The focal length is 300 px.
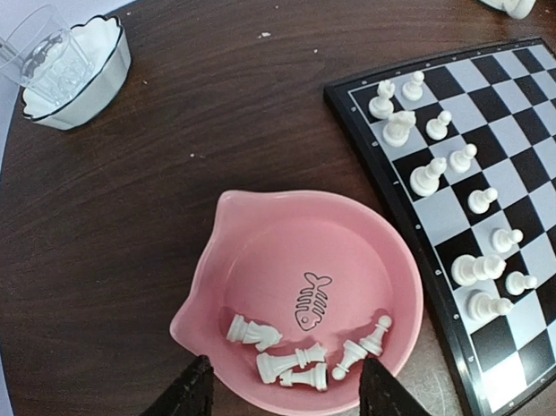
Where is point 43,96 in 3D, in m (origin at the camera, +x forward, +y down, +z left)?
(0.235, -0.118, 0.245)

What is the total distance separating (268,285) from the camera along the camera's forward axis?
0.185m

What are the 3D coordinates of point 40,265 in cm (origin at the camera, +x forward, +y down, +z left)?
(22.3, 5.3, 22.7)

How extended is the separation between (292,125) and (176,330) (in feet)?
0.546

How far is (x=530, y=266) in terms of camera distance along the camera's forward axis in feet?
0.515

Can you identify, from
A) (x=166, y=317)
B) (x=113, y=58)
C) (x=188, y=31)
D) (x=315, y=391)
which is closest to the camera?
(x=315, y=391)

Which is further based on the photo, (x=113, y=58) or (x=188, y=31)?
(x=188, y=31)

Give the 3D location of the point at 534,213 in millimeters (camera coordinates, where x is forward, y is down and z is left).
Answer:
(166, 3, -190)

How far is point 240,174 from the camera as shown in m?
0.220

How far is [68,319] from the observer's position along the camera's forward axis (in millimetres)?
204

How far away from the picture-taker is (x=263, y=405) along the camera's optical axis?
0.137 m

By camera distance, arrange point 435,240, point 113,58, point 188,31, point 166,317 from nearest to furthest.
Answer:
point 435,240 → point 166,317 → point 113,58 → point 188,31

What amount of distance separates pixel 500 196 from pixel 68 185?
36.7 cm

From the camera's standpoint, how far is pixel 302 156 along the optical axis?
21.8 centimetres

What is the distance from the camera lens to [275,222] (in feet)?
0.613

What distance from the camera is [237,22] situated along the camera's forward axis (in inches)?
10.79

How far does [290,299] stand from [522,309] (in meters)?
0.162

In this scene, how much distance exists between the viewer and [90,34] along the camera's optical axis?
0.844 feet

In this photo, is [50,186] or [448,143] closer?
[448,143]

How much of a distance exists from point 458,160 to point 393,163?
47 millimetres

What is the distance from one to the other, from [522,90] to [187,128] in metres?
0.301

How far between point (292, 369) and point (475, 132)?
0.694ft
